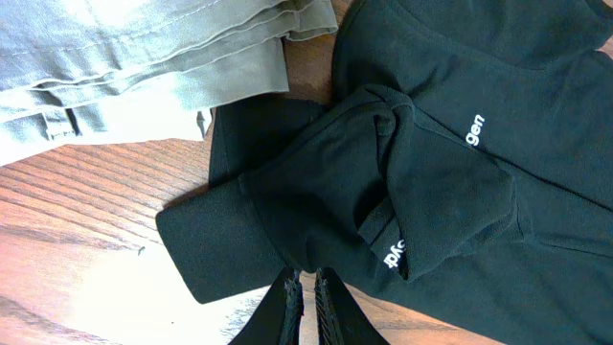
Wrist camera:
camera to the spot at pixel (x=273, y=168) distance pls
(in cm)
21.9 centimetres.
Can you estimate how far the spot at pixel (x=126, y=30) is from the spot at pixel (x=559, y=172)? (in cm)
34.6 centimetres.
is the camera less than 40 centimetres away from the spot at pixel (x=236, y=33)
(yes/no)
Yes.
